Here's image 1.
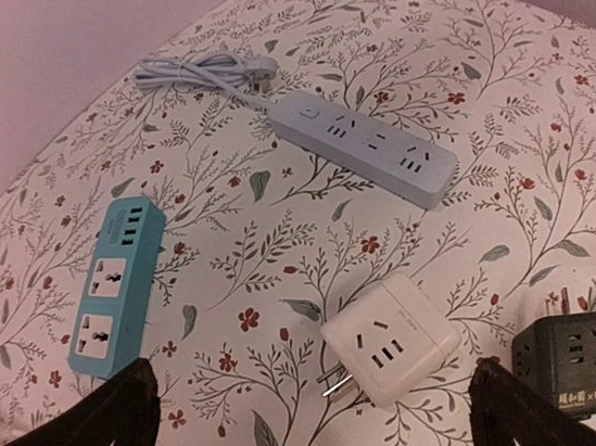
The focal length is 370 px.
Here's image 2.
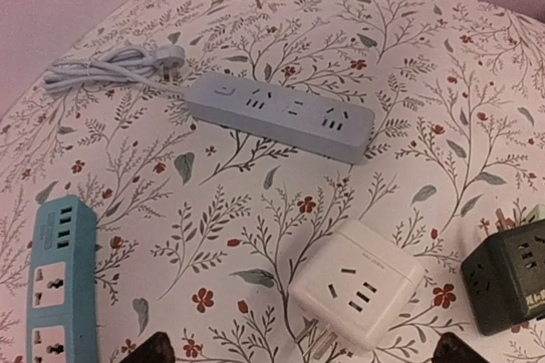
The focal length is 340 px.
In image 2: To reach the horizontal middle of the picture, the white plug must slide left.
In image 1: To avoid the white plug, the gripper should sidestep left.
